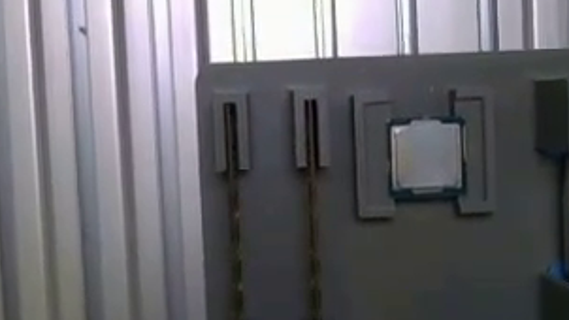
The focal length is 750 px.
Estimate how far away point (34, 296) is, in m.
0.361
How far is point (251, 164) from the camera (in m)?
0.351
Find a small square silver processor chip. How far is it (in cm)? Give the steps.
Pixel: (426, 144)
Opposite edges: (427, 119), (427, 194)
Span in pixels = 194 - 119 = 75 px
Actual span ≈ 3.5 cm
Distance from the camera = focal length · actual span / span in pixels = 750 · 3.5 / 75 = 35.0 cm
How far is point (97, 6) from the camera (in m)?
0.356
